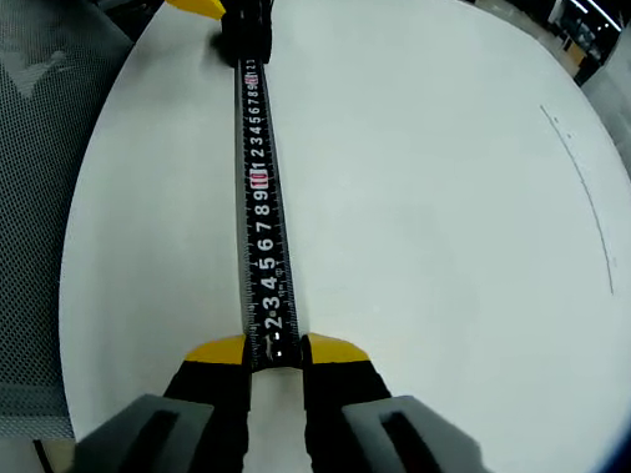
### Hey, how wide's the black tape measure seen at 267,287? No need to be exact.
Probably around 2 cm.

